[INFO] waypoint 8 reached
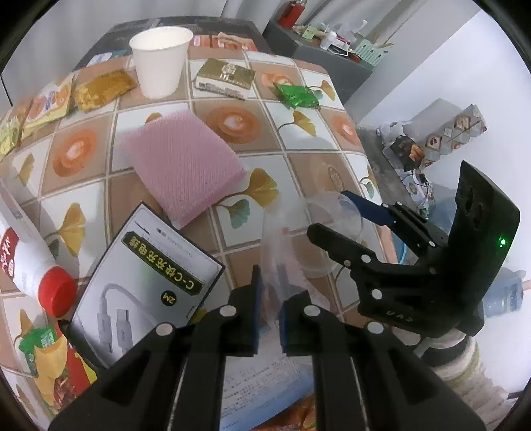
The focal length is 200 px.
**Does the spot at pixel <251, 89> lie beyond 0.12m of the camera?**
Yes.

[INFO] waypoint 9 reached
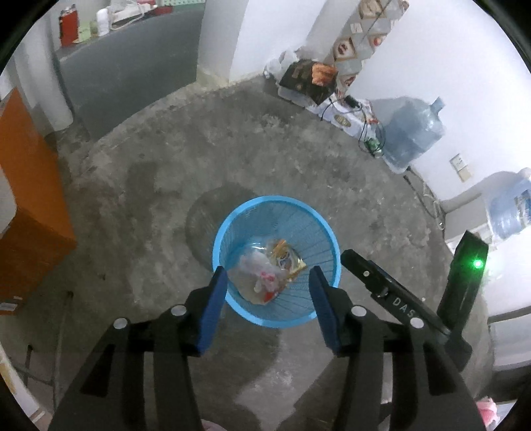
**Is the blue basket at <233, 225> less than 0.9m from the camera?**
Yes.

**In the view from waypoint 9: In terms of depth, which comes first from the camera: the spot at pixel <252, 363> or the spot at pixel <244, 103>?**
The closer one is the spot at pixel <252, 363>.

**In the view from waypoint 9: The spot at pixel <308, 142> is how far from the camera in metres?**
Approximately 0.792m.

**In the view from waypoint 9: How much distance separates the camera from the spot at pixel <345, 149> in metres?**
Estimated at 0.851m.

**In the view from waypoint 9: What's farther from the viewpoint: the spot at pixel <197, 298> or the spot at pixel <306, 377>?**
The spot at pixel <306, 377> is deeper.

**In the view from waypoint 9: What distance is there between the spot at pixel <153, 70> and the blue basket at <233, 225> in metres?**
That's roughly 0.693m.

